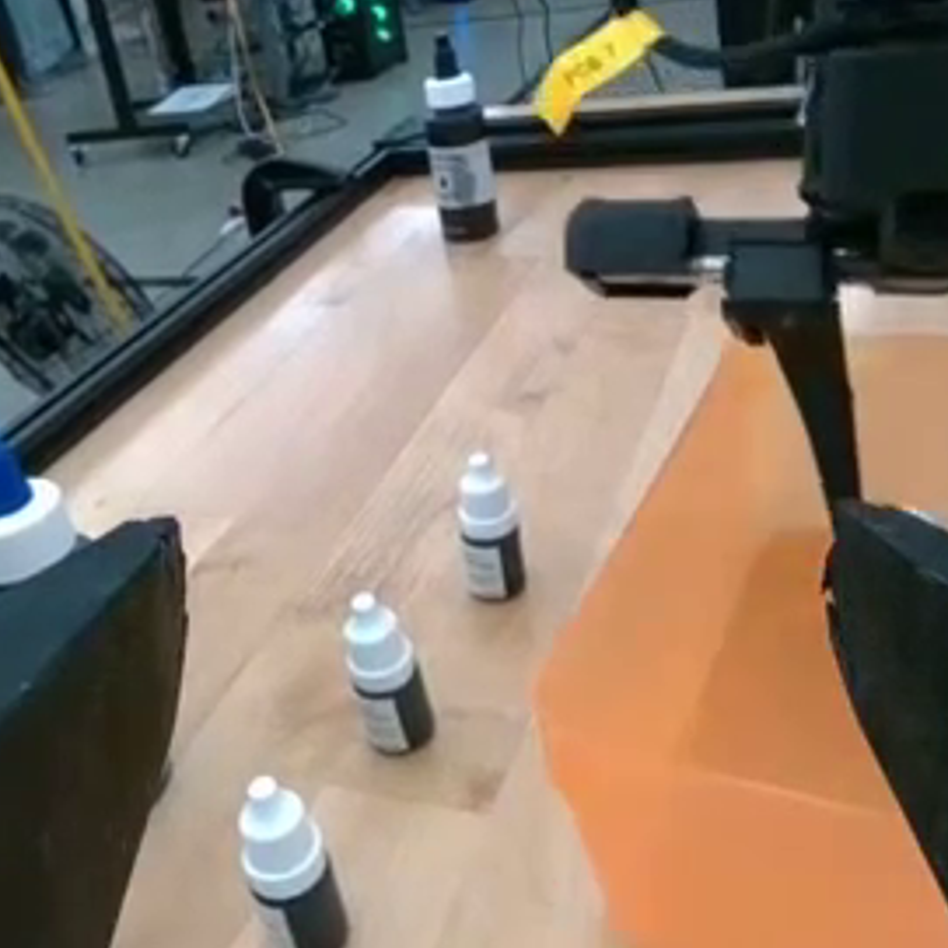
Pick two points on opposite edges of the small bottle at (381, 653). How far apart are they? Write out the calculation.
True span ≈ 4.5 cm
Opposite edges: (366, 592), (405, 748)
Apparent span = √((405 - 366)² + (748 - 592)²) = 161 px
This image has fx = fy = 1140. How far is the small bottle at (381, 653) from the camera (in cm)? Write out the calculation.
Distance from the camera = focal length × true span / apparent span = 1140 × 4.5 / 161 = 31.9 cm
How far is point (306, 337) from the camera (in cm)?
58.4
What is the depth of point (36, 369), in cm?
226.6
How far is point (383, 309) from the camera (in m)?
0.600
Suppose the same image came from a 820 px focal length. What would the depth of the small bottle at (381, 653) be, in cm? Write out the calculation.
Distance from the camera = focal length × true span / apparent span = 820 × 4.5 / 161 = 22.9 cm
